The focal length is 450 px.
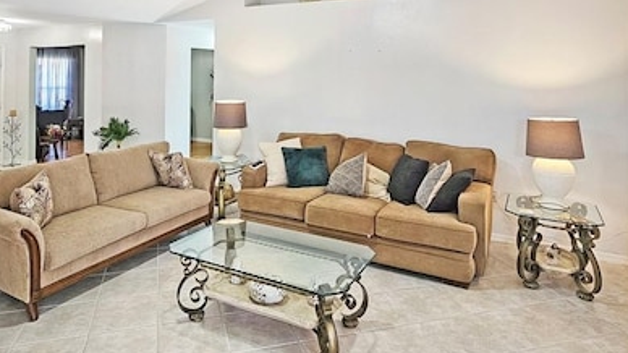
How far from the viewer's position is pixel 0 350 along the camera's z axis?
2.43 meters

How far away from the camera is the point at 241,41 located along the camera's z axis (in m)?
5.52

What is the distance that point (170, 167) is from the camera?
445cm

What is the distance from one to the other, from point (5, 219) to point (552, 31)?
4616 millimetres

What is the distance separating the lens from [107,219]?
333cm

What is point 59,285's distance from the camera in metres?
2.93

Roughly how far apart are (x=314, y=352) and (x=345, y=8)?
373cm

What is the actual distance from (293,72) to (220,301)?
3.23 metres

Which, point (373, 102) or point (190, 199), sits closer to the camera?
point (190, 199)

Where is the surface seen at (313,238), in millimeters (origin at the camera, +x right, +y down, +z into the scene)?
(-17, 448, 3299)

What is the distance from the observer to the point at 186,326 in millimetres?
2791

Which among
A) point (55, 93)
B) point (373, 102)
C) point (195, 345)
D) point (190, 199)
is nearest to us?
point (195, 345)

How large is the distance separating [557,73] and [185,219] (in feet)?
12.1

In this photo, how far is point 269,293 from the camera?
266 cm

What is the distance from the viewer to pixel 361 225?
378cm

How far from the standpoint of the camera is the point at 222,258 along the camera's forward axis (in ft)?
9.43

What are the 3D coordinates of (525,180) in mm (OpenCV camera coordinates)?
(2001, 32, 4478)

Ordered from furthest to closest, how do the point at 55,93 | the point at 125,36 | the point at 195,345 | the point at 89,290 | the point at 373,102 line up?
the point at 55,93
the point at 125,36
the point at 373,102
the point at 89,290
the point at 195,345

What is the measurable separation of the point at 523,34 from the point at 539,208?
171cm

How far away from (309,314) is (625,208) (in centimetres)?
319

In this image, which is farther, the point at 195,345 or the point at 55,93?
the point at 55,93

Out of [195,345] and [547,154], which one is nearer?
[195,345]

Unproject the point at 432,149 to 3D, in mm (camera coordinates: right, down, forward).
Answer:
(1111, -258, 4365)
